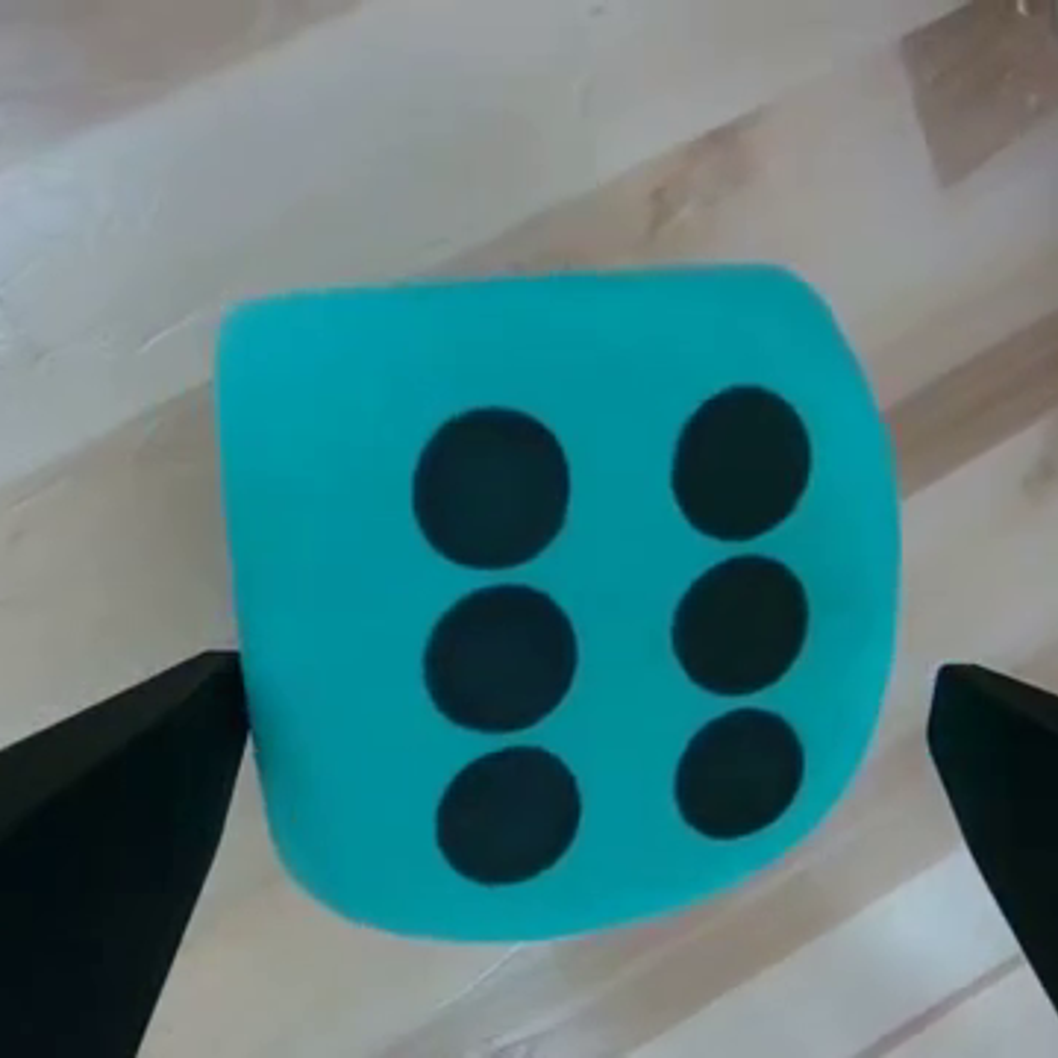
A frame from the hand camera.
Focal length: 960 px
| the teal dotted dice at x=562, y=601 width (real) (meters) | 0.081 |
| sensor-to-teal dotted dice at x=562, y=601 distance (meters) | 0.111 |
